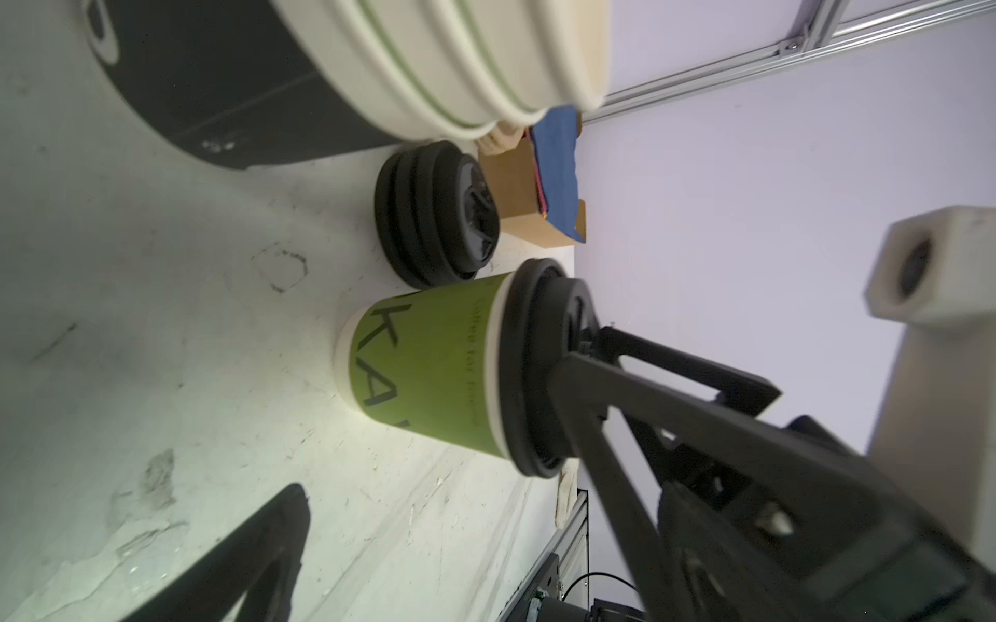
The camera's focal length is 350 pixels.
finger-to-green cup @ (426,367) gap = 61 mm.
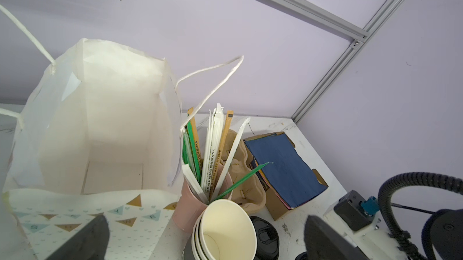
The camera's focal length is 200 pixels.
finger-to-bag @ (104,113) gap = 313 mm.
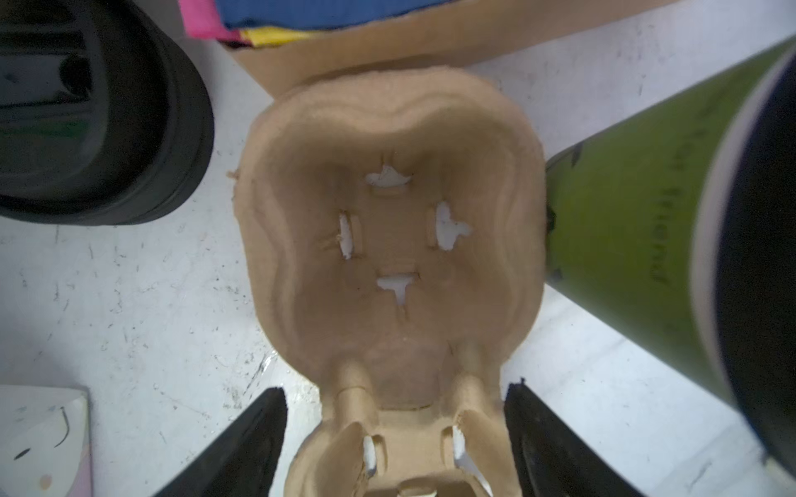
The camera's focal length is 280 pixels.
finger-to-cardboard tray @ (365,47) gap = 111 mm.
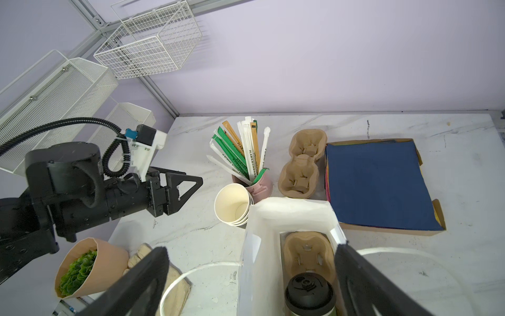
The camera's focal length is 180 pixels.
finger-to-brown moulded-pulp two-cup carrier @ (306,254) gap = 403 mm.
